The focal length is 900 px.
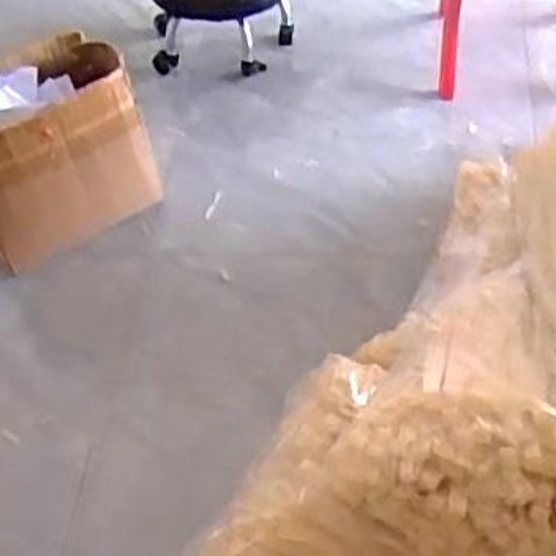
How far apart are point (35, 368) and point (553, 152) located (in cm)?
96.3

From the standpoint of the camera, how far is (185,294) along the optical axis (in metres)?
1.697

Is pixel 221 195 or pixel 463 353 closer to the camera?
pixel 463 353

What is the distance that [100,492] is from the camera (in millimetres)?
1437

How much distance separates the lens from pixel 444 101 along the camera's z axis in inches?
75.55

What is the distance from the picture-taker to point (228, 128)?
2.048m

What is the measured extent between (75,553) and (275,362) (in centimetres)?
44.5

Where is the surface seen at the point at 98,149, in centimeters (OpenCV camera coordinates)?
(-32.4, -23.1, 169.3)

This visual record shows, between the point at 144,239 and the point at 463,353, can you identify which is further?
the point at 144,239

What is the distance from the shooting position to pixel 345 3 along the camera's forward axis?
2293 mm

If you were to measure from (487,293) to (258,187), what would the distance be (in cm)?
82.7

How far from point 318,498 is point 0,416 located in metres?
0.813

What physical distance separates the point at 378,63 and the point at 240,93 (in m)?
0.342

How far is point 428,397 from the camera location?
0.898 meters

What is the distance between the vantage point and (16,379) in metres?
1.607

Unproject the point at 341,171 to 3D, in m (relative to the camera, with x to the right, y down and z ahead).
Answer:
(0.131, -0.215, 1.859)

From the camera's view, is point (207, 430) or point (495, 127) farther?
point (495, 127)

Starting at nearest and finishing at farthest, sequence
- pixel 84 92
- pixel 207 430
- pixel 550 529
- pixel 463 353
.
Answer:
pixel 550 529 < pixel 463 353 < pixel 207 430 < pixel 84 92

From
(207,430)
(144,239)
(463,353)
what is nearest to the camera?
(463,353)

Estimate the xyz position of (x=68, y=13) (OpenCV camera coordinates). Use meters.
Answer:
(-0.545, -0.689, 2.479)

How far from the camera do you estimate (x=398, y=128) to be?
6.261 feet

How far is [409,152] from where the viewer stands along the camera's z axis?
1832 millimetres

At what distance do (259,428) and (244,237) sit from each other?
0.494 m
